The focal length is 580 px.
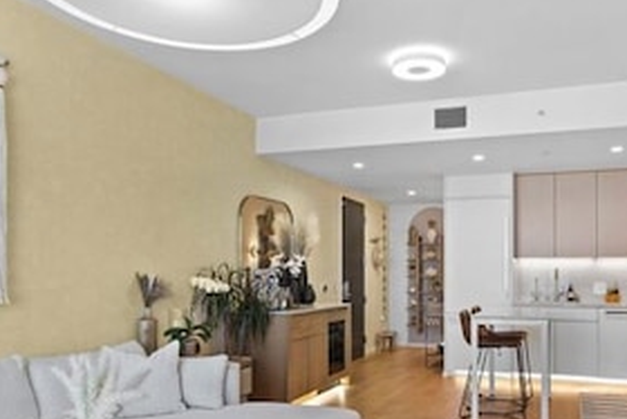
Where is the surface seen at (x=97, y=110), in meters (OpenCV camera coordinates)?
(-1.43, -0.63, 4.20)

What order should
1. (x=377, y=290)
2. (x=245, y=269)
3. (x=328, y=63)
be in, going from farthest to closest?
(x=377, y=290), (x=245, y=269), (x=328, y=63)

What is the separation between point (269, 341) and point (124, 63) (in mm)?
2509

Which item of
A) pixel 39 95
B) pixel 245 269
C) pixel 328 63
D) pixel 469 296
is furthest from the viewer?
pixel 469 296

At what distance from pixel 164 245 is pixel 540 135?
329 centimetres

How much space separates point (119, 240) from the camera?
169 inches

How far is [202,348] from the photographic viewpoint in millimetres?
4548

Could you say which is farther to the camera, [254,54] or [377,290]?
[377,290]

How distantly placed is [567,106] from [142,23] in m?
3.73

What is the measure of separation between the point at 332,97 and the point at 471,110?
124cm

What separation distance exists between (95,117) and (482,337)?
337 cm

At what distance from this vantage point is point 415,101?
531 centimetres

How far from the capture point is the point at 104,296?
4.12m

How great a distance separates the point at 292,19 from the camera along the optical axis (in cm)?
213

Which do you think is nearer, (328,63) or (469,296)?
(328,63)

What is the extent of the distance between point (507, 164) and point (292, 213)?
8.14ft

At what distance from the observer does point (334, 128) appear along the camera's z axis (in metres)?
5.65

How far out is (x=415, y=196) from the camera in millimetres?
8906

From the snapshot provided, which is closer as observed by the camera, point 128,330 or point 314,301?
point 128,330

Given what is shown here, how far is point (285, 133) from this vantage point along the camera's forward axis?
19.4ft

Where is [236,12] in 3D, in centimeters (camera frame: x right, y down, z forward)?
(-24, -65, 210)

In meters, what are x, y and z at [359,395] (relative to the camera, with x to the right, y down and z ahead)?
(0.50, 1.97, 5.86)

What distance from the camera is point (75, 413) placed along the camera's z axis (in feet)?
5.38
